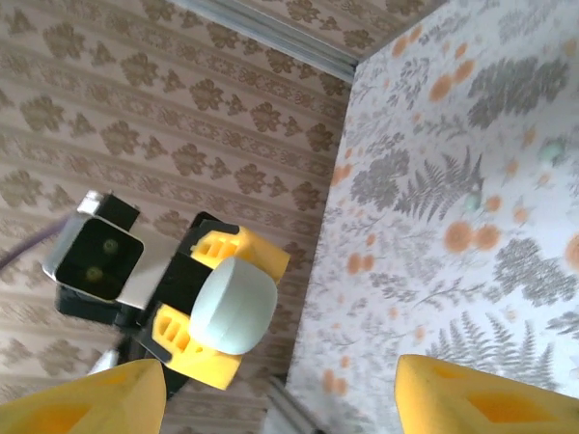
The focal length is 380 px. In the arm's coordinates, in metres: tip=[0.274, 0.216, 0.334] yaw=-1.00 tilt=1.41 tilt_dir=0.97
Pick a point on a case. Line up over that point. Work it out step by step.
Case: at (236, 304)
Where the gripper would land: right of the picture
Gap right in the picture: about -0.040 m
Gap up in the picture: about 0.041 m
Picture right, in the arm's axes = (cos(yaw), sin(yaw)) = (cos(-1.00), sin(-1.00)) = (0.540, -0.841)
Picture up, in the arm's axes = (-sin(yaw), cos(yaw)) = (0.841, 0.540)
Move = gap right * picture right + gap up * picture up = -0.040 * (0.540, -0.841) + 0.041 * (0.841, 0.540) = (0.013, 0.056) m
New position = tip + move = (0.274, 0.216) + (0.013, 0.056) = (0.287, 0.272) m
Length of the move = sqrt(0.013^2 + 0.056^2) = 0.057 m
Already lined up (within 0.02 m)? 0.057 >= 0.02, so no
